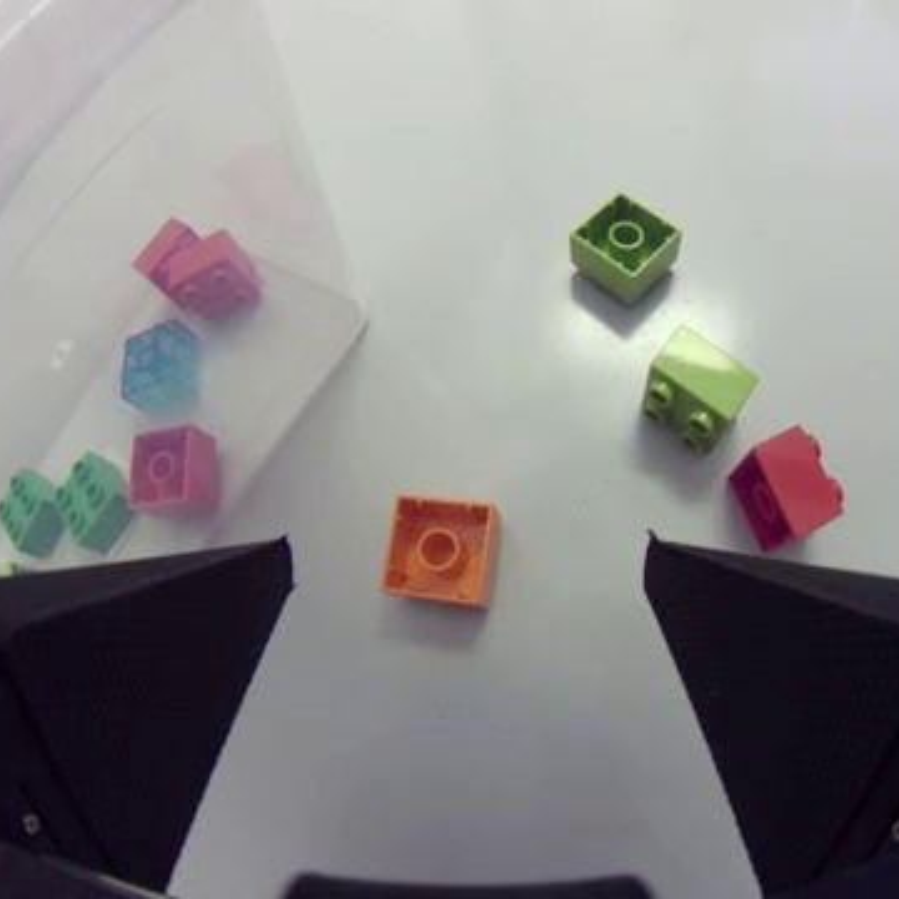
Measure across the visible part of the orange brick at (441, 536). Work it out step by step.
Physical size ≈ 3.2 cm
Edges: (433, 598), (447, 499)
Size in the image = √((447 − 433)² + (598 − 499)²) = 100 px
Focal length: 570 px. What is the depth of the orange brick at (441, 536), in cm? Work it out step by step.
Distance from the camera = focal length × physical size / size in the image = 570 × 3.2 / 100 = 18.2 cm
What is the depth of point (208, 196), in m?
0.132
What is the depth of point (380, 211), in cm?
25.9
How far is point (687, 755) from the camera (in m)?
0.148
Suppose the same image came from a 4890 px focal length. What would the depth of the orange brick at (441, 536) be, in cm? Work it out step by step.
Distance from the camera = focal length × physical size / size in the image = 4890 × 3.2 / 100 = 156.5 cm
